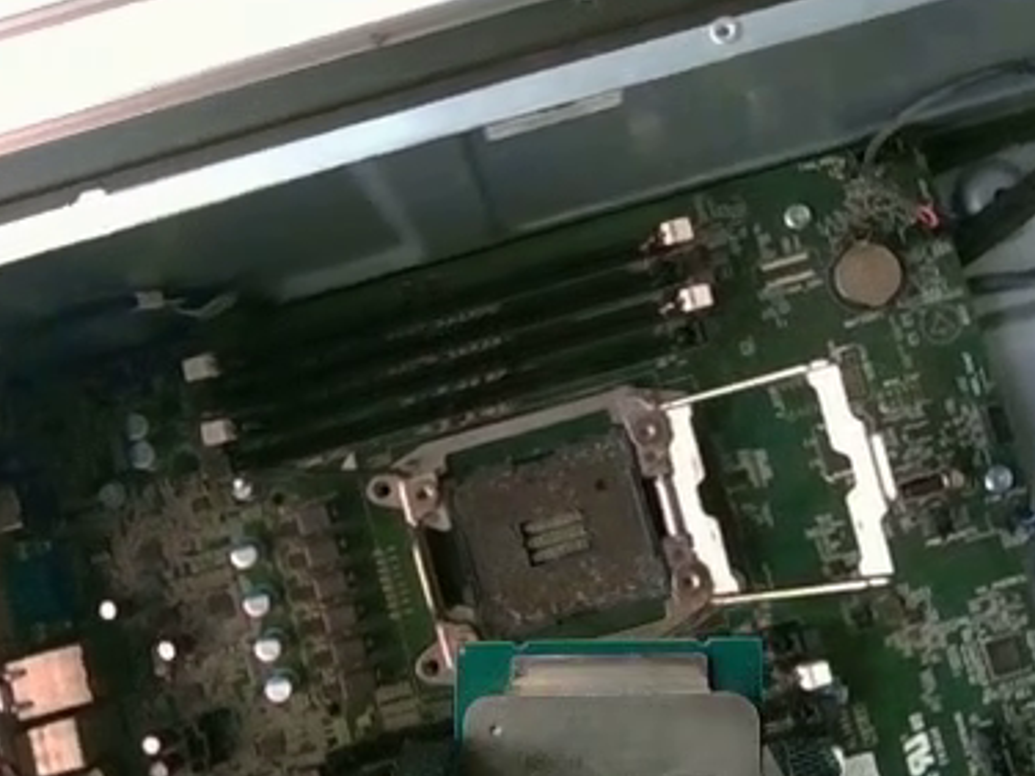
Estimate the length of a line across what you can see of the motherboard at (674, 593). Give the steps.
Actual size: about 28.5 cm
Edge pixels: (66, 745), (1028, 505)
Size in pixels = sqrt((1028 - 66)^2 + (745 - 505)^2) = 991 px
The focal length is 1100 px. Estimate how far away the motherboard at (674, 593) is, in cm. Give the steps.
Depth = focal length * actual size / size in pixels = 1100 * 28.5 / 991 = 31.6 cm
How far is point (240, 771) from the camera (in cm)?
33.0
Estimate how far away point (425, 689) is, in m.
0.33
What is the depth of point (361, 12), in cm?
37.1
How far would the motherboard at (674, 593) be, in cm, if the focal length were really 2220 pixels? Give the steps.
Depth = focal length * actual size / size in pixels = 2220 * 28.5 / 991 = 63.8 cm
